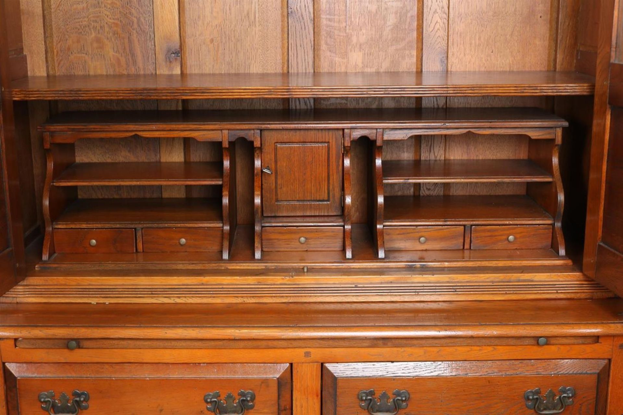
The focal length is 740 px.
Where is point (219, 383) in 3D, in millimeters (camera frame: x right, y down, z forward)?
(-288, 552, 2316)

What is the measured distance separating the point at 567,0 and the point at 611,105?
739mm

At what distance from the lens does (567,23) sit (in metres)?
2.81

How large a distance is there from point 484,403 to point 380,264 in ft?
1.82

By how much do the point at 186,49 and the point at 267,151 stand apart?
1.99ft

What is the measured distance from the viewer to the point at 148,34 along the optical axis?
2809 millimetres

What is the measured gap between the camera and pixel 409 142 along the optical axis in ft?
9.50

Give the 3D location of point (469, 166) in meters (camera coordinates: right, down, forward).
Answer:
(0.59, -0.15, 2.76)

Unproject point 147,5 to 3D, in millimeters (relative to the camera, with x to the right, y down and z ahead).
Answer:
(-617, -763, 2789)

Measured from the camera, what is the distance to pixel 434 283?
2.46 m

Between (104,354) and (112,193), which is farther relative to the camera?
(112,193)

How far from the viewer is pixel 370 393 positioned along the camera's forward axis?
2.31 m

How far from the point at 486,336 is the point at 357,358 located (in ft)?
1.32

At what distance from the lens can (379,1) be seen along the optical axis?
2809 millimetres

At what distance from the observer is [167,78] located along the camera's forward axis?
269 cm

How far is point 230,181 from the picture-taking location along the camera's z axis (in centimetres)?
262

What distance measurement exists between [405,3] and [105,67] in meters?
1.17

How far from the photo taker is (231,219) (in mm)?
2674

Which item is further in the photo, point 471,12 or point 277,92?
point 471,12

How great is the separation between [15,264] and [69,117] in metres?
0.58

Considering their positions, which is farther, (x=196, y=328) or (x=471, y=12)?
(x=471, y=12)
